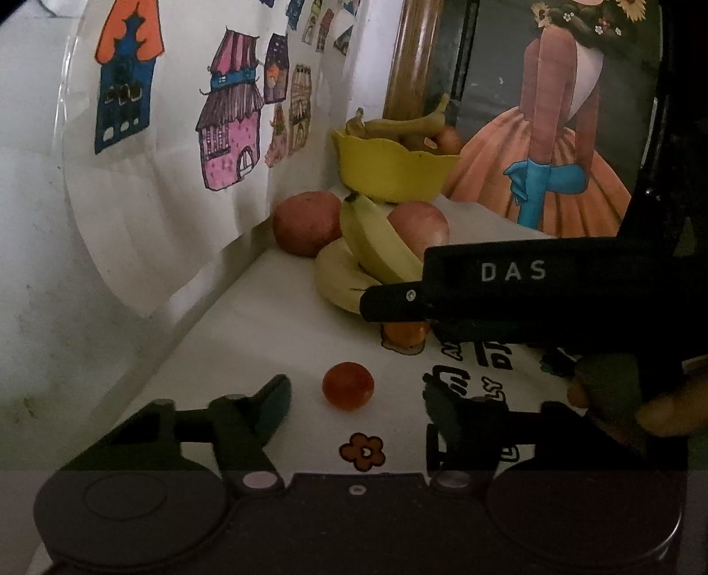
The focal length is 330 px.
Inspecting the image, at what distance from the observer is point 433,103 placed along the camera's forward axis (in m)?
0.717

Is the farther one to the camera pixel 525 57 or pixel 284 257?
pixel 525 57

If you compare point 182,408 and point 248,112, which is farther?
point 248,112

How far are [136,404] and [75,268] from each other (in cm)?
7.7

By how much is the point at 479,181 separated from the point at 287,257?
706mm

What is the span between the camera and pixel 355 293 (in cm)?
21.5

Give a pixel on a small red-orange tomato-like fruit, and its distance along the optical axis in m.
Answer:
(348, 386), 0.160 m

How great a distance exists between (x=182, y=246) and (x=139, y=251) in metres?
0.033

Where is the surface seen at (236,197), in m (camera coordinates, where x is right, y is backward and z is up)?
(-0.087, -0.221, 0.079)

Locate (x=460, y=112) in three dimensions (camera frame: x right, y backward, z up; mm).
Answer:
(265, -716, 499)

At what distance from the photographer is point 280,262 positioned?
288 millimetres

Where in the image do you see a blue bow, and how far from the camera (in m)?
[548, 168], 0.745 m

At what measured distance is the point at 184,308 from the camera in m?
0.198

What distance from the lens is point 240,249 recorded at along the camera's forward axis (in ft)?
0.848

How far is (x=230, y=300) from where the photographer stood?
0.750ft

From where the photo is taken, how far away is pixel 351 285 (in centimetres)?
21.8

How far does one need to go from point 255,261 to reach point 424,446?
211mm

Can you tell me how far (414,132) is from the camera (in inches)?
17.85
